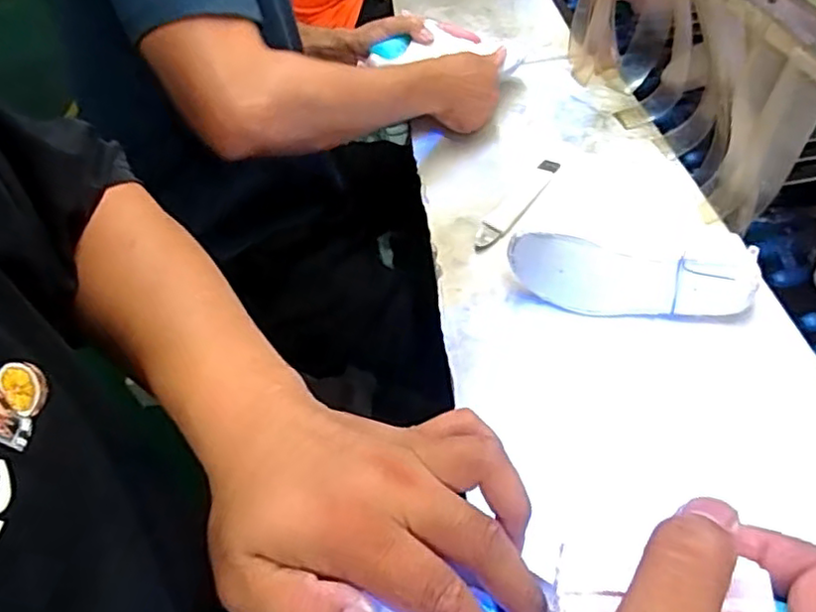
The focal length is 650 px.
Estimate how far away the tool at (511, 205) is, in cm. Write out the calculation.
Edge pixels: (473, 248), (559, 162)
Actual size across the view ≈ 13.2 cm
Size in pixels = √((559 − 473)² + (248 − 162)²) = 122 px
Distance from the camera = focal length × actual size ÷ size in pixels = 650 × 13.2 ÷ 122 = 70.3 cm
